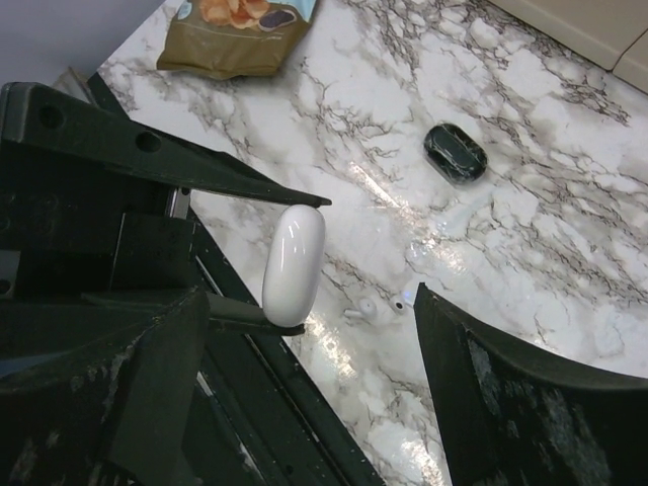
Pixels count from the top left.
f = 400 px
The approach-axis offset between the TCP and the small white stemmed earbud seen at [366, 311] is 12.0 cm.
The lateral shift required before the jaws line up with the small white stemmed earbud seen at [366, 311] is 4.5 cm right.
